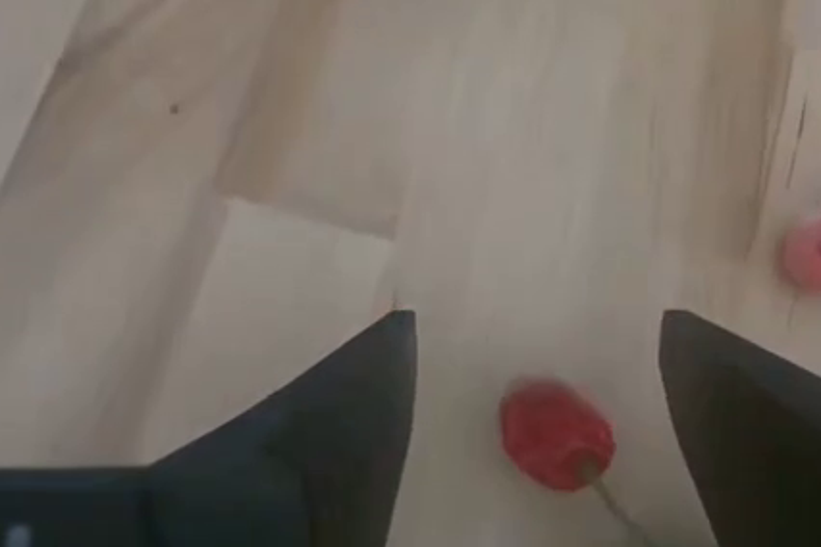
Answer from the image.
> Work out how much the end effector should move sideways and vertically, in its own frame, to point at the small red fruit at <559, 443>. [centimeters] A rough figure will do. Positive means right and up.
1, -4
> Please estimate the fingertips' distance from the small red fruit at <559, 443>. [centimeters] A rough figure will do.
4
